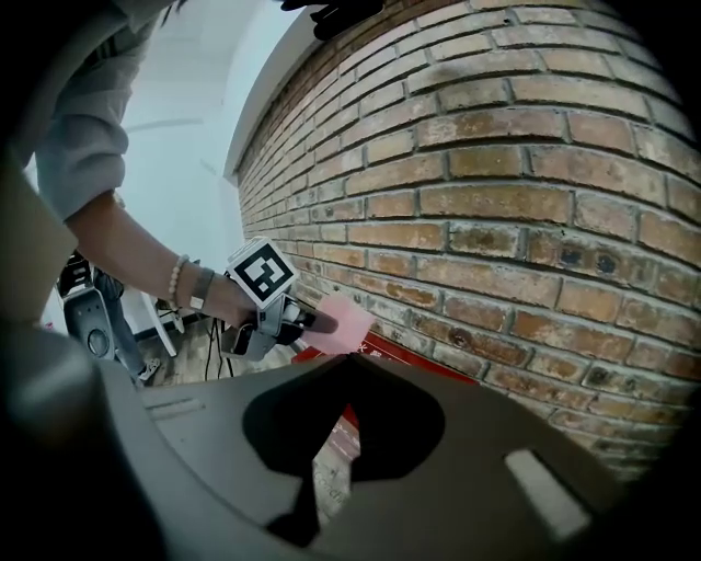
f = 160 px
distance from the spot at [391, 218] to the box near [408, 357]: 11.6 inches
